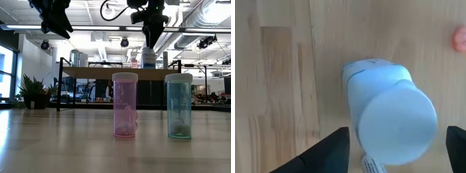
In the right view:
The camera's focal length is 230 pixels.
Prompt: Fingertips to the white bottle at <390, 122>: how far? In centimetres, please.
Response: Approximately 1.3 centimetres.

